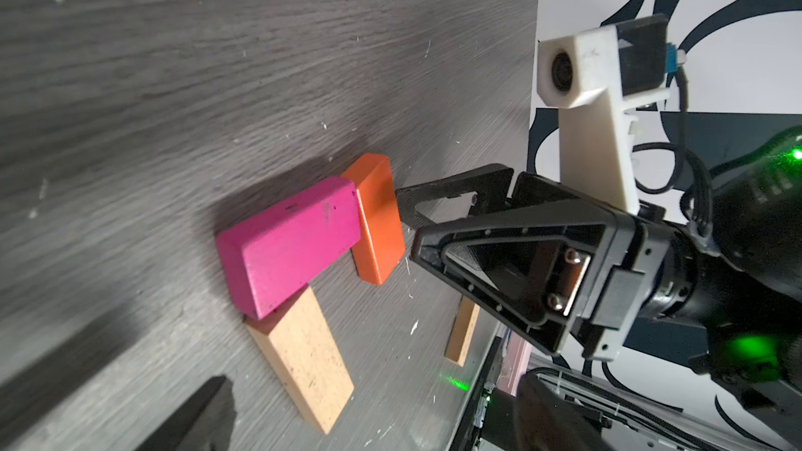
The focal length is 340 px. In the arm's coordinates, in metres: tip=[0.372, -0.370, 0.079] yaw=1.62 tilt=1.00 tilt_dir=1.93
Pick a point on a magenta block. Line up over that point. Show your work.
Magenta block: pixel (276, 249)
Where the gripper would land: (238, 330)
Offset right in the picture ~ 0.008 m
Offset up in the picture ~ 0.030 m
Picture right, in the arm's axes = (cos(yaw), sin(yaw)) = (cos(1.62), sin(1.62)) = (-0.049, 0.999)
Picture up, in the arm's axes = (-sin(yaw), cos(yaw)) = (-0.999, -0.049)
Move = offset right * picture right + offset up * picture up = 0.008 * (-0.049, 0.999) + 0.030 * (-0.999, -0.049) = (-0.030, 0.007) m
New position = tip + move = (0.372, -0.370) + (-0.030, 0.007) = (0.342, -0.363) m
Length of the move = sqrt((-0.030)**2 + 0.007**2) = 0.031 m
Lined up already (within 0.02 m)? 0.031 >= 0.02, so no
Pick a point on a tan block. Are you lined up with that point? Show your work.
Tan block: pixel (293, 337)
Where the gripper would land: (238, 330)
Offset right in the picture ~ 0.017 m
Offset up in the picture ~ -0.007 m
Picture right, in the arm's axes = (cos(yaw), sin(yaw)) = (cos(1.62), sin(1.62)) = (-0.049, 0.999)
Picture up, in the arm's axes = (-sin(yaw), cos(yaw)) = (-0.999, -0.049)
Move = offset right * picture right + offset up * picture up = 0.017 * (-0.049, 0.999) + (-0.007) * (-0.999, -0.049) = (0.006, 0.017) m
New position = tip + move = (0.372, -0.370) + (0.006, 0.017) = (0.378, -0.353) m
Length of the move = sqrt(0.006**2 + 0.017**2) = 0.018 m
Lined up (within 0.02 m)? 0.018 < 0.02, so yes
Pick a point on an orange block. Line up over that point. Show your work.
Orange block: pixel (378, 251)
Where the gripper would land: (238, 330)
Offset right in the picture ~ 0.072 m
Offset up in the picture ~ 0.010 m
Picture right, in the arm's axes = (cos(yaw), sin(yaw)) = (cos(1.62), sin(1.62)) = (-0.049, 0.999)
Picture up, in the arm's axes = (-sin(yaw), cos(yaw)) = (-0.999, -0.049)
Move = offset right * picture right + offset up * picture up = 0.072 * (-0.049, 0.999) + 0.010 * (-0.999, -0.049) = (-0.014, 0.071) m
New position = tip + move = (0.372, -0.370) + (-0.014, 0.071) = (0.358, -0.299) m
Length of the move = sqrt((-0.014)**2 + 0.071**2) = 0.072 m
Lined up already (within 0.02 m)? 0.072 >= 0.02, so no
